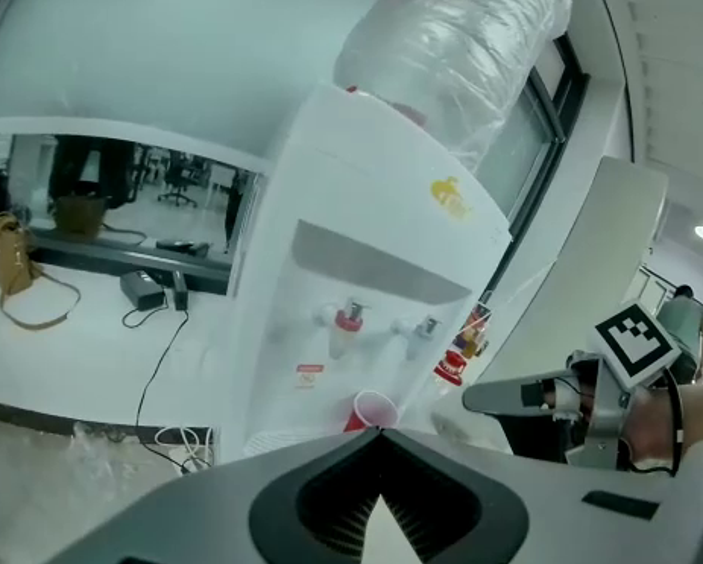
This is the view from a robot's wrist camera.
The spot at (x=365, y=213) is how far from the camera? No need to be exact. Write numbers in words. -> seven inches
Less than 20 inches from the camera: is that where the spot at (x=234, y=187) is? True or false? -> false
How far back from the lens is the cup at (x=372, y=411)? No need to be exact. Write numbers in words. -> thirteen inches
